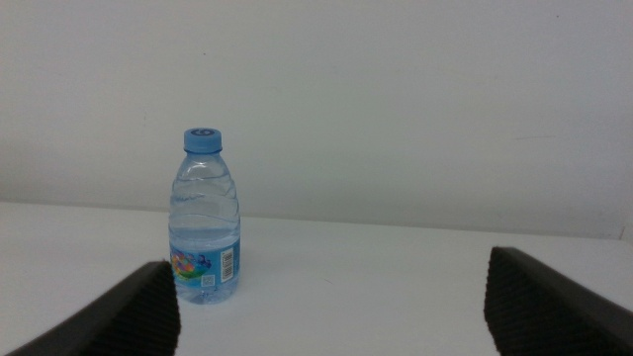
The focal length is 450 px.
Laterally, the bottle lies away from the gripper tips by 111 mm to the left.
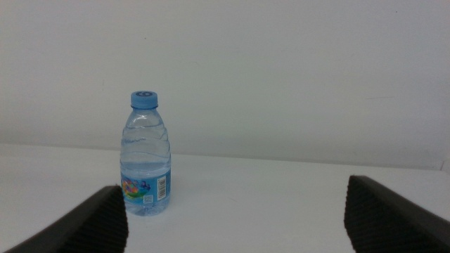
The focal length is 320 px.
Laterally, the bottle lies away from the gripper tips by 109 mm to the left.
